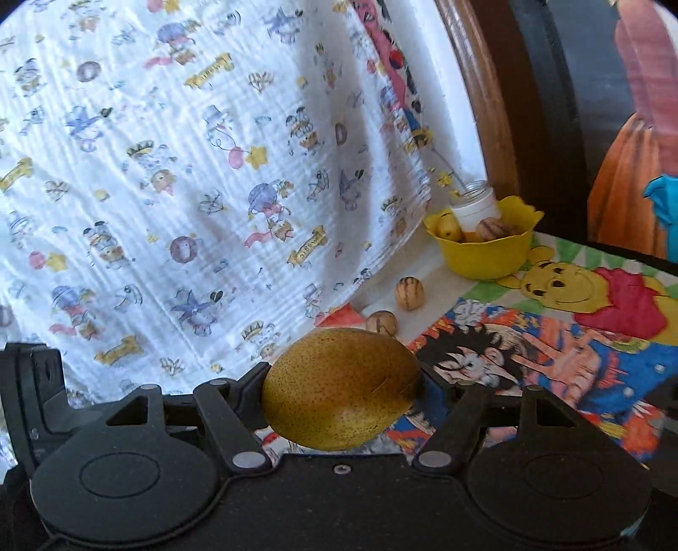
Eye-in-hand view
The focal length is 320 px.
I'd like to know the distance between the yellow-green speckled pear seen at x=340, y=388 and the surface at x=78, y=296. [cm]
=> 39.4
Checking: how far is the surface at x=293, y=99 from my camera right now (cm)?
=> 36.9
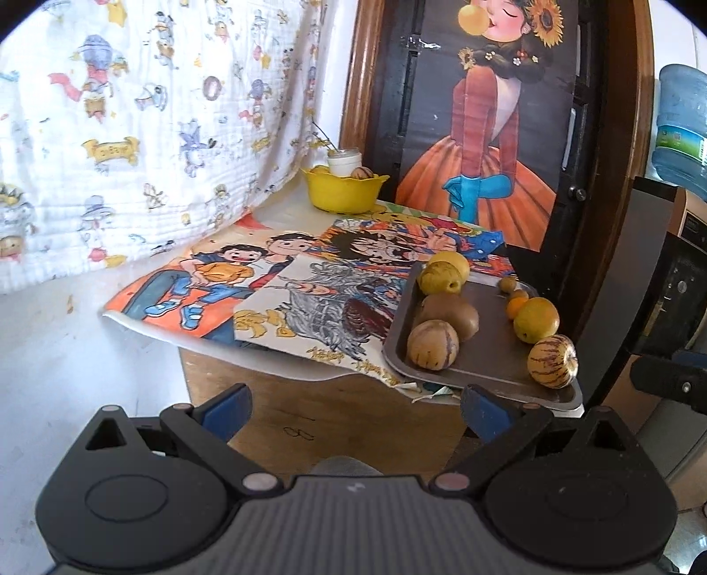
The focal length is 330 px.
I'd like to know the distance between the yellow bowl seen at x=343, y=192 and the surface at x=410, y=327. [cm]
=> 47.4
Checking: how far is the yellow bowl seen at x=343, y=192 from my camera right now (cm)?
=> 72.0
